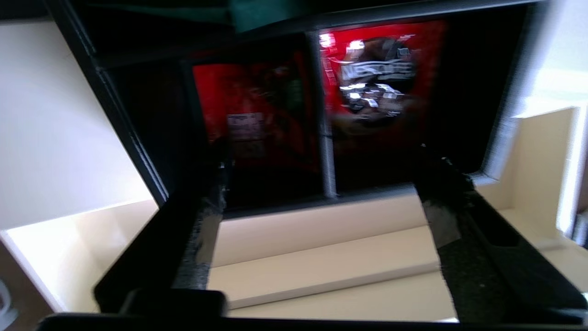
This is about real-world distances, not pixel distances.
The spot at pixel (53,152) from the spot at pixel (379,249), distance? Roughly is fine. Tell me briefly. -> Approximately 32 centimetres.
Which is further into the scene, the spot at pixel (127,214) or the spot at pixel (53,152)? Answer in a sentence. -> I think the spot at pixel (127,214).
Depth estimate for the spot at pixel (49,31), please. Roughly is fine. Tell me briefly. -> Roughly 16 centimetres from the viewpoint.
